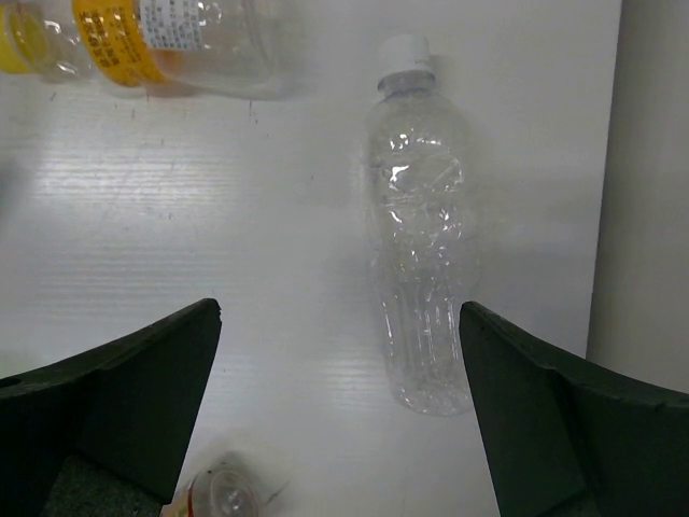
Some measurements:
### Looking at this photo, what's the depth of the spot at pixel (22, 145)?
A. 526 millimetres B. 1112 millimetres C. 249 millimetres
C.

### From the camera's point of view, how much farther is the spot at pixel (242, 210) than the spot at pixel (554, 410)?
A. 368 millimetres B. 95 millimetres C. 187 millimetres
C.

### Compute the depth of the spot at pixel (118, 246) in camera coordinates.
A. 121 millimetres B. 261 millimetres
B.

